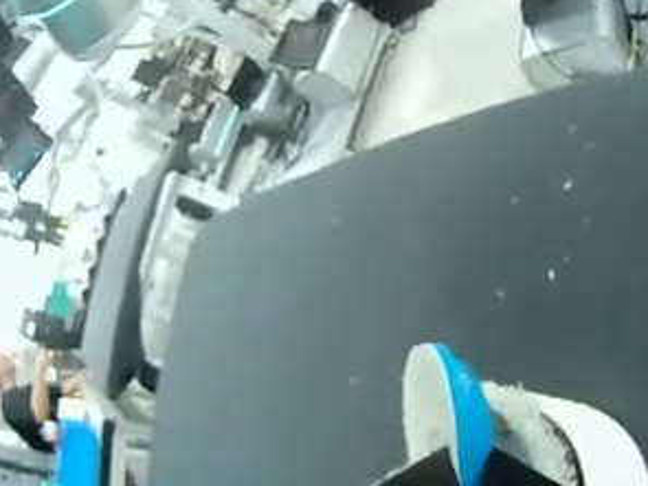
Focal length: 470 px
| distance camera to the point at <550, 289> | 17.7 centimeters. |
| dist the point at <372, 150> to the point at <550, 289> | 19.1 centimeters. |
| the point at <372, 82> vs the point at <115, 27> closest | The point at <115, 27>. |
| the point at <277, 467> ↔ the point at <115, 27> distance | 41.1 centimeters. |
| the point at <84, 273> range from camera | 268.9 centimeters. |
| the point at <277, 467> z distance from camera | 29.9 centimeters. |
